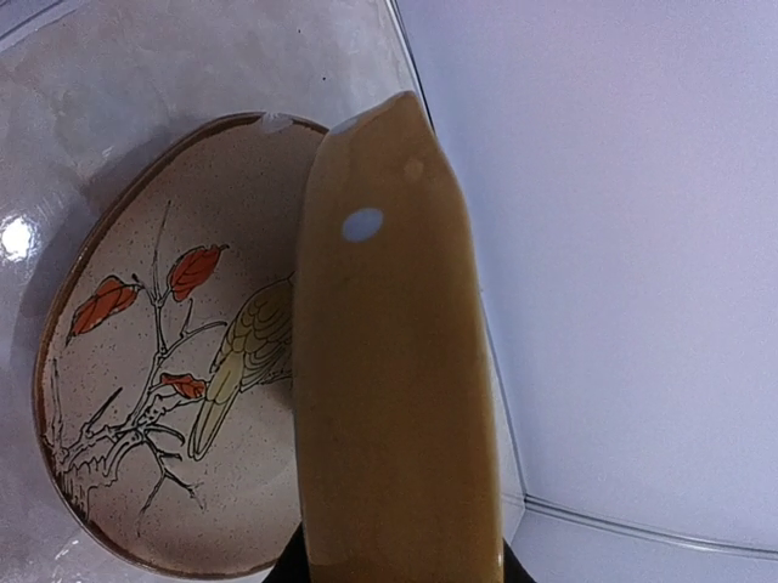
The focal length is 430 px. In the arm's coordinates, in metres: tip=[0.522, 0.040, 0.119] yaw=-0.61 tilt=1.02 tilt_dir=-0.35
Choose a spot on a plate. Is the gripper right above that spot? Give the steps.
Plate: at (163, 400)
Going straight down, the gripper lands at: (178, 400)
Offset right in the picture ≈ -0.006 m
Offset up in the picture ≈ 0.002 m
Picture right, in the arm's axes = (cos(yaw), sin(yaw)) = (cos(-0.61), sin(-0.61)) = (0.820, -0.573)
Picture up, in the arm's axes = (-sin(yaw), cos(yaw)) = (0.573, 0.820)
Move = offset right × picture right + offset up × picture up = -0.006 × (0.820, -0.573) + 0.002 × (0.573, 0.820) = (-0.004, 0.005) m
Target = tip + move = (0.522, 0.040) + (-0.004, 0.005) = (0.518, 0.045) m
Length of the move = √((-0.004)² + 0.005²) = 0.006 m
Lined up (within 0.02 m)? 0.006 < 0.02, so yes
